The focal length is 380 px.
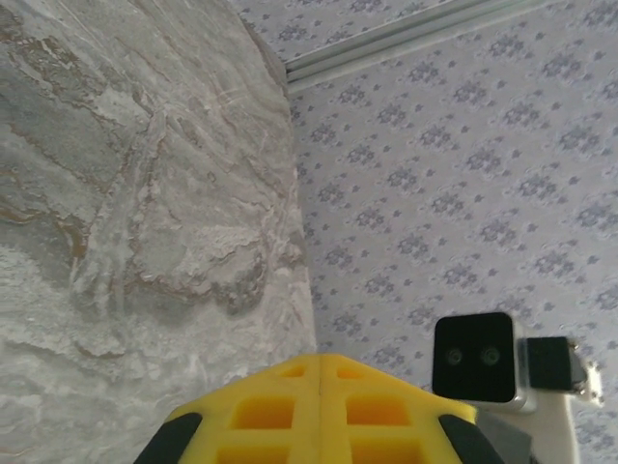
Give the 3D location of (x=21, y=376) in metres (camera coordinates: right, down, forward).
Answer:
(-0.170, 0.084, 0.218)

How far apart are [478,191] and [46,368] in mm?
581

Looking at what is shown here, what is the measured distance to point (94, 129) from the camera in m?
0.290

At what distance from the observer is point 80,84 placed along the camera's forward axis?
28.5 centimetres

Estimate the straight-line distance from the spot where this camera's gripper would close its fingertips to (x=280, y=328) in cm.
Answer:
42.2

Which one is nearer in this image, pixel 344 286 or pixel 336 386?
pixel 336 386

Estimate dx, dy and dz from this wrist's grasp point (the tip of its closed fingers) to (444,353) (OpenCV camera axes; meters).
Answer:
(0.064, 0.025, 0.096)

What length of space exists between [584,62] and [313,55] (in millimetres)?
433

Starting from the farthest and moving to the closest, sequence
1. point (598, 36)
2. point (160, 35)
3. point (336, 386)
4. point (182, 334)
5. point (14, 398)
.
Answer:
point (598, 36)
point (160, 35)
point (182, 334)
point (14, 398)
point (336, 386)

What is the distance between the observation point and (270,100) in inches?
23.53

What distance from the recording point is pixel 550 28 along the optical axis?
0.576 metres

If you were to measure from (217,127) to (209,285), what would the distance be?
190mm

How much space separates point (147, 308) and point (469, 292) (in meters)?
0.471

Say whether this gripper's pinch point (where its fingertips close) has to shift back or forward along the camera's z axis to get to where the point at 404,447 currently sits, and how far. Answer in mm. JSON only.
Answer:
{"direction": "back", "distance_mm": 35}

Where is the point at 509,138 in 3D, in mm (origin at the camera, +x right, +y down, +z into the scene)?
(305, -146, 586)

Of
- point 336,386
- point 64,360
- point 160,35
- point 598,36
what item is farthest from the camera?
point 598,36

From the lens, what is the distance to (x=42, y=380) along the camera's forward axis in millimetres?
227

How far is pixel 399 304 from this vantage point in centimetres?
62.7

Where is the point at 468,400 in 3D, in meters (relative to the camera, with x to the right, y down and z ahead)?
(0.071, 0.076, 0.171)

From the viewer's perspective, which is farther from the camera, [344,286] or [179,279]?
[344,286]

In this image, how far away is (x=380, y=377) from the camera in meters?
0.076

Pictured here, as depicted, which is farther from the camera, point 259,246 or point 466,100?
point 466,100

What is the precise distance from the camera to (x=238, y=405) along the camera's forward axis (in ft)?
0.222

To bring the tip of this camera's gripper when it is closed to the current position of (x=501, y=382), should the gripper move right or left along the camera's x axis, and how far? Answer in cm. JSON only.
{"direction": "right", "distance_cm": 8.1}

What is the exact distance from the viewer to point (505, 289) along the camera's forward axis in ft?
1.864

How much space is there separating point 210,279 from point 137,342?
0.352ft
